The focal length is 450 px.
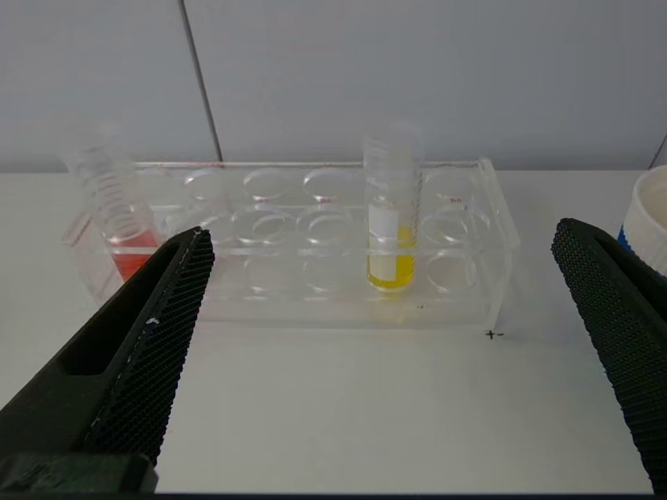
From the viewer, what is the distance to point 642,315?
3.34 inches

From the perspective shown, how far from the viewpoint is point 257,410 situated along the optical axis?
0.243m

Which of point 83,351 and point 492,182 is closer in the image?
point 83,351

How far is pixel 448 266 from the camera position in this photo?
0.944 ft

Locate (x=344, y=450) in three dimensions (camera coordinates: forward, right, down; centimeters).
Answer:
(22.4, 0.6, 10.0)

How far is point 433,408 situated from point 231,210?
0.165 meters

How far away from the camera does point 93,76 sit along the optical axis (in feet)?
1.214

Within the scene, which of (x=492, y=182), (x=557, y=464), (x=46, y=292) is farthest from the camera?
(x=46, y=292)

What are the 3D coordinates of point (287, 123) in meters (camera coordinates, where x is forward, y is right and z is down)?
(0.392, -0.039, -0.108)

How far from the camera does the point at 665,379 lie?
7.7cm

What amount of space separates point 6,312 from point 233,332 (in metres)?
0.155

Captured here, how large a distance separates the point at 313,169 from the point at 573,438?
20.7 cm

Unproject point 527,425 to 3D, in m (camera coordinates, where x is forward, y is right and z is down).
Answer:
(0.229, 0.101, 0.091)

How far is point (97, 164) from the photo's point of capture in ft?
0.770

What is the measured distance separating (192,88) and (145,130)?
6.3 centimetres

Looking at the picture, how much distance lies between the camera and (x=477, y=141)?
396 millimetres

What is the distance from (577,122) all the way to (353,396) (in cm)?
30.5

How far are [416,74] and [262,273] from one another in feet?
0.660

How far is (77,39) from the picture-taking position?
35.0 cm

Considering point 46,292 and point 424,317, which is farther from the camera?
point 46,292

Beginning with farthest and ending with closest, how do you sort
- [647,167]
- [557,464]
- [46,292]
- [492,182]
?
[647,167], [46,292], [492,182], [557,464]

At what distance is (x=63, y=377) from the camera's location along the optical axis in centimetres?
7.6

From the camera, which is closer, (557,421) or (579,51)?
(557,421)
